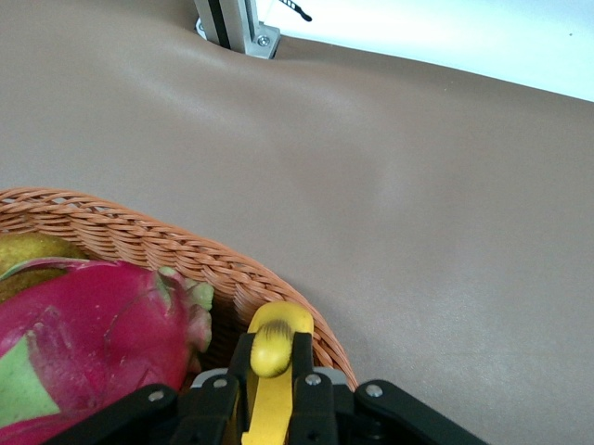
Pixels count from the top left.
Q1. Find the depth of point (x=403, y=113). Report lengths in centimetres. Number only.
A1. 32.6

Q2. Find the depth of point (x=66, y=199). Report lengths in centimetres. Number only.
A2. 24.1

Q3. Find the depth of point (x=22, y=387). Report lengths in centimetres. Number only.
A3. 15.6

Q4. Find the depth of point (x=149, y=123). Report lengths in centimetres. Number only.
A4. 32.5

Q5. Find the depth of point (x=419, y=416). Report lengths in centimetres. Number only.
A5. 9.7

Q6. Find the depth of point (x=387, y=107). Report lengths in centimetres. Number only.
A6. 32.8

